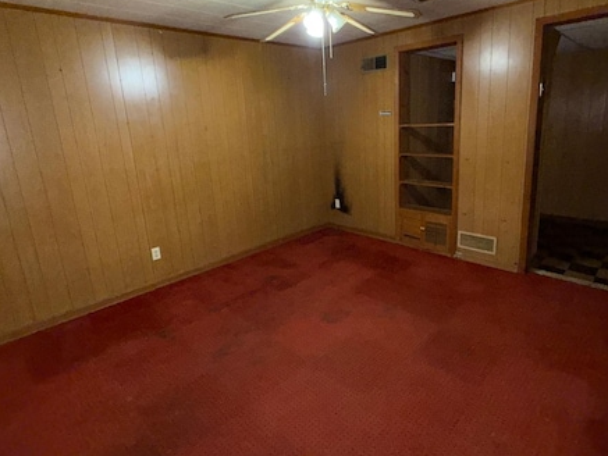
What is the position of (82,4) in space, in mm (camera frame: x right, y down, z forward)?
(-1532, -1576, 2429)

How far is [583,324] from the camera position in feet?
7.49

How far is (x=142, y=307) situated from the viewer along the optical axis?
3.06 metres

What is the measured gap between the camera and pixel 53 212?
277cm

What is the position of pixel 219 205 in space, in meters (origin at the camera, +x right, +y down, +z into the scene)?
(-0.86, -0.26, 3.68)

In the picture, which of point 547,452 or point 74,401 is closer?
point 547,452

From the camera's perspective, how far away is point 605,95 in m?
3.92

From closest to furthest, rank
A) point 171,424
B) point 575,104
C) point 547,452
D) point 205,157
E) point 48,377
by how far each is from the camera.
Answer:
1. point 547,452
2. point 171,424
3. point 48,377
4. point 205,157
5. point 575,104

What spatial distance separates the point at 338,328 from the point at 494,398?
3.43 ft

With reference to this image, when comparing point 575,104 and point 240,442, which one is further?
point 575,104

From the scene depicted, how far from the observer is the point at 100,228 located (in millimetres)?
3000

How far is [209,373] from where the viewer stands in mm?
2212

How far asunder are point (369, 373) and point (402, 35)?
322 cm

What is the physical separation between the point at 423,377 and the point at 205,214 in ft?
8.28

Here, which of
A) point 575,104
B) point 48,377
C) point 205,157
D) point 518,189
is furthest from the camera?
point 575,104

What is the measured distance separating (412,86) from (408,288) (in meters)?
2.55

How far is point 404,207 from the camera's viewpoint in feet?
12.8

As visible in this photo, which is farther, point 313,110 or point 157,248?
point 313,110

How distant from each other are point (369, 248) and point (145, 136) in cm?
253

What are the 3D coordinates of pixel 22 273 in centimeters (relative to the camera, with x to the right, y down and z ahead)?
(-203, 31, 273)

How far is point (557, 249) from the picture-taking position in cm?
361

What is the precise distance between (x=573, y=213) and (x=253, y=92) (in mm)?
4537

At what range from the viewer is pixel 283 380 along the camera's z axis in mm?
2086
